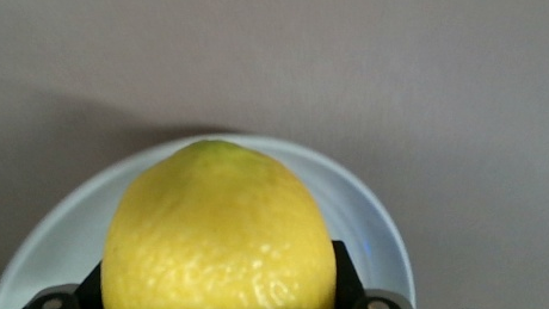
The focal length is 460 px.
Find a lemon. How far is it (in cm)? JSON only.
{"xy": [217, 272], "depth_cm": 10.2}
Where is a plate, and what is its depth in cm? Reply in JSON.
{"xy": [61, 251], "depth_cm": 18.0}
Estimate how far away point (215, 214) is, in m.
0.11
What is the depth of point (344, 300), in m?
0.12
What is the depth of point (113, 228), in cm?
11.8
